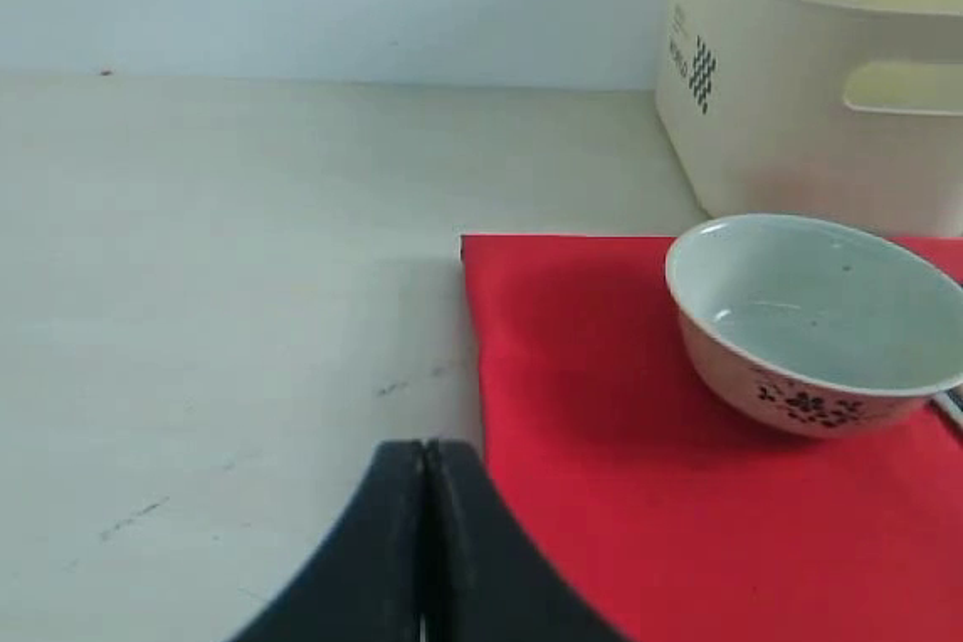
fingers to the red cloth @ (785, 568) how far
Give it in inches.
9
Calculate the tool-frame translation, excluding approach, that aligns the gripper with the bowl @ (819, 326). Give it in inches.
right: 7 / down: 3
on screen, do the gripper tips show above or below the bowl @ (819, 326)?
below
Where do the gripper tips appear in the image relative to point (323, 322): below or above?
below
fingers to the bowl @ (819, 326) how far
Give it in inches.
13
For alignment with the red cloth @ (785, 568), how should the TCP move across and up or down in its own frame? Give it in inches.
right: 5 / down: 5
